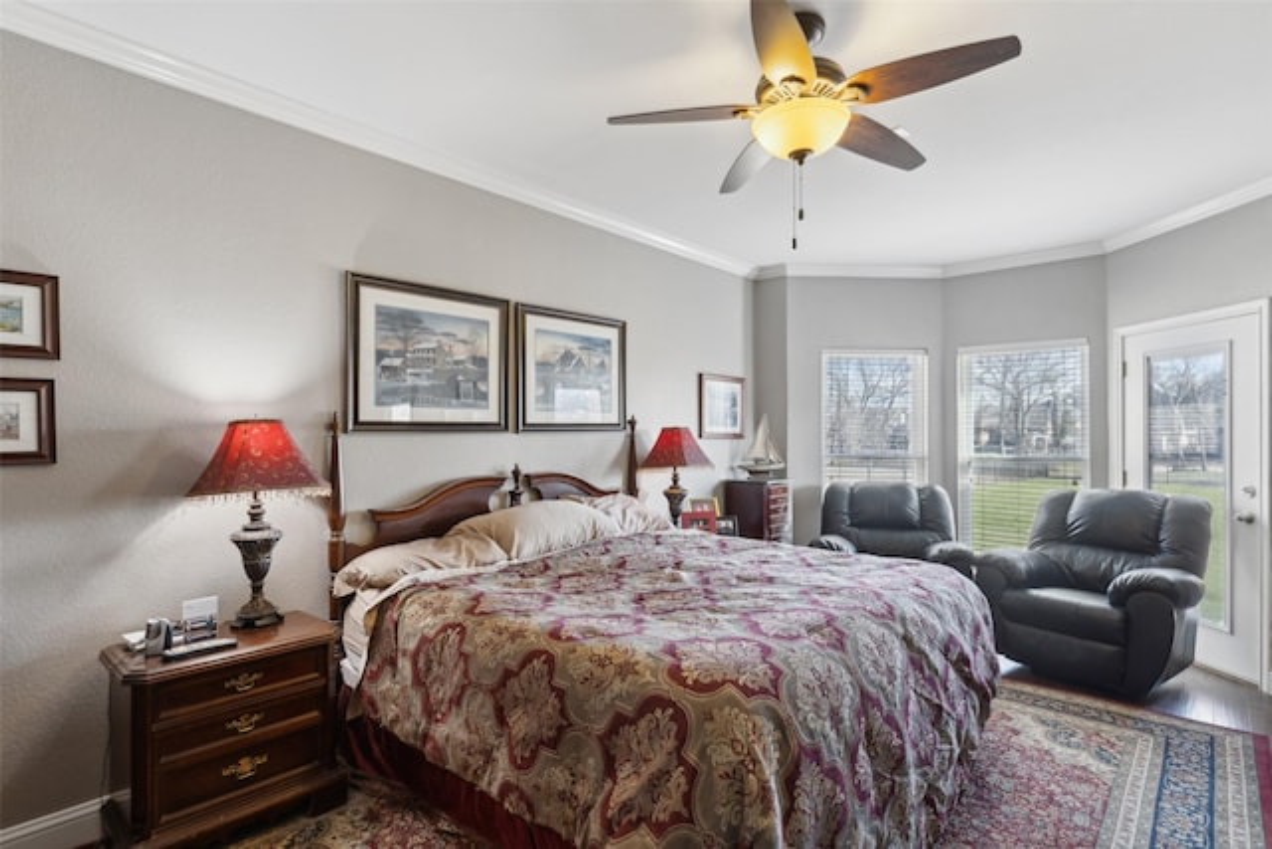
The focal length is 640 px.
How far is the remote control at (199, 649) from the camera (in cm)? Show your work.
Edge pixels: (161, 655), (236, 639)
Actual size across the view ≈ 25.9 cm
Apparent size = √((236 - 161)² + (655 - 639)²) = 77 px
Distance = focal length · actual size / apparent size = 640 · 25.9 / 77 = 215.3 cm
